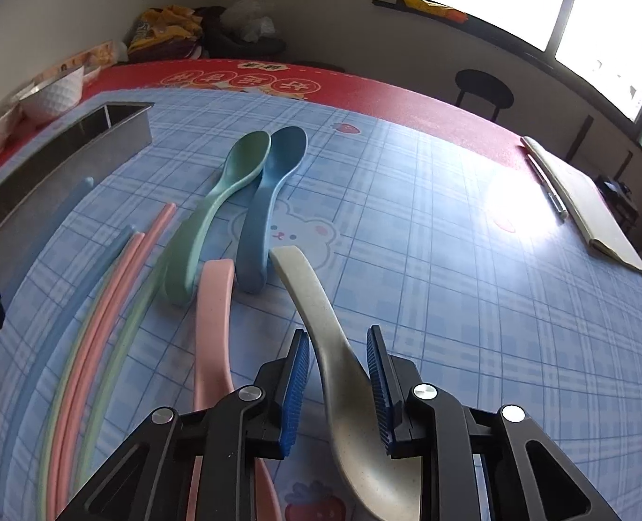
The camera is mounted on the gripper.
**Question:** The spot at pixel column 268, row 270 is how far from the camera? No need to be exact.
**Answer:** around 15 cm

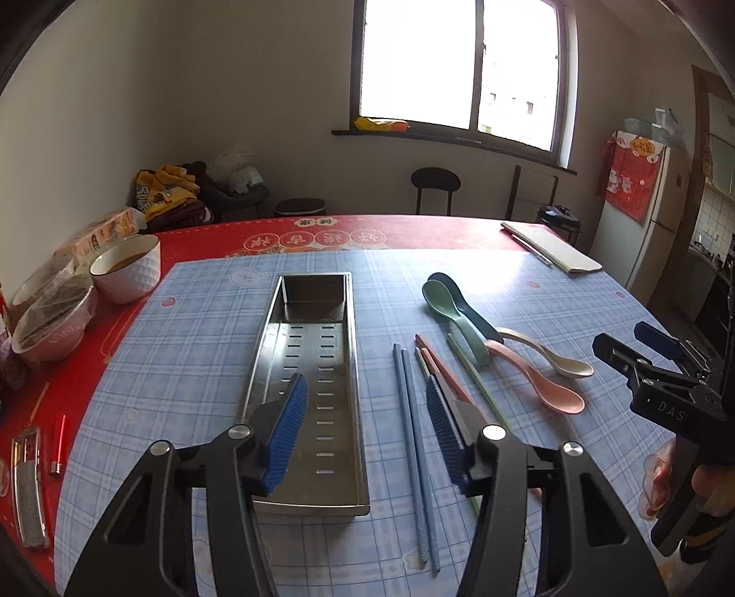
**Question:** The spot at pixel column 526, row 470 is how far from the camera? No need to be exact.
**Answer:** around 6 cm

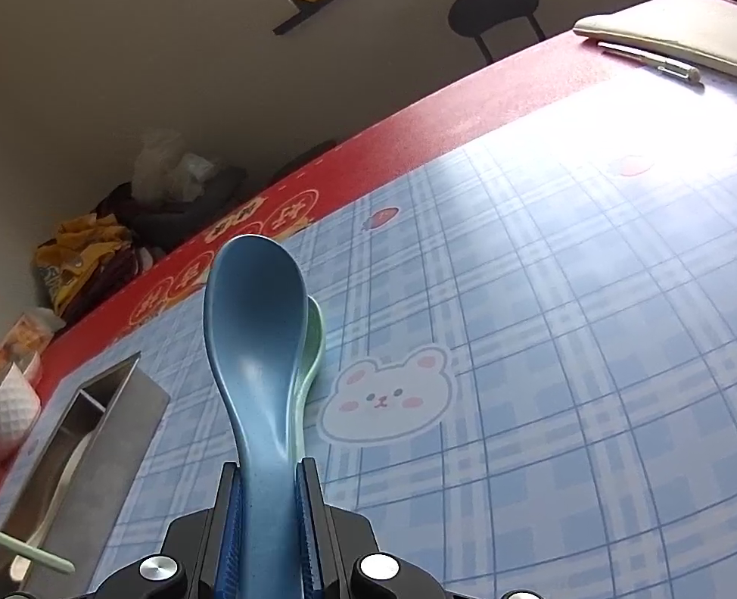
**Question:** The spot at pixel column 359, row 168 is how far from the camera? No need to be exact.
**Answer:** around 45 cm

